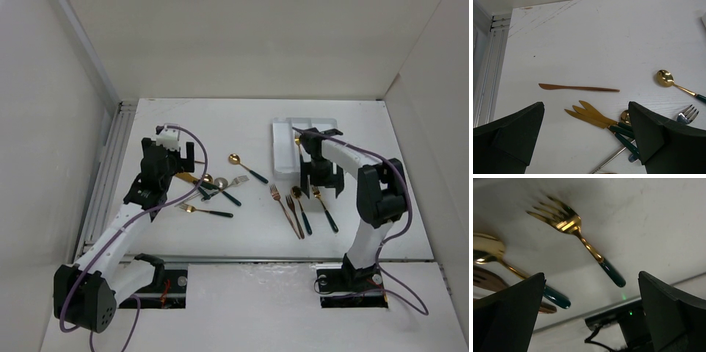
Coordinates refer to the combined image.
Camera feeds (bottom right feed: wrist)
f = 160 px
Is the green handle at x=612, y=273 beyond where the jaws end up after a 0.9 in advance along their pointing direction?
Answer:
Yes.
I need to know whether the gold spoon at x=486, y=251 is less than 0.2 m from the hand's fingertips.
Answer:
Yes.
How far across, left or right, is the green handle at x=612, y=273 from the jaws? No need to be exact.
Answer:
Right 3 cm.
